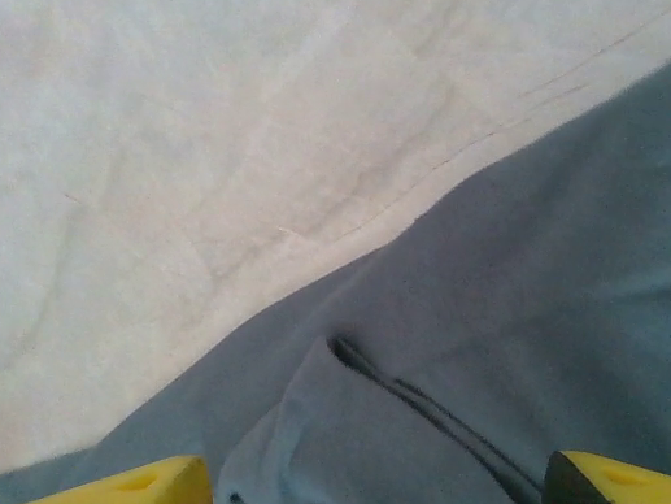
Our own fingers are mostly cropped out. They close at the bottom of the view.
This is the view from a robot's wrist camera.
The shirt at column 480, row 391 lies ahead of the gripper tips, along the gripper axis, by 2.8 in.
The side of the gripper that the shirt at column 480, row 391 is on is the right.
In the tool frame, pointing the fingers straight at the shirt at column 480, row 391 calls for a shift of 1.4 in to the right and 1.3 in down.
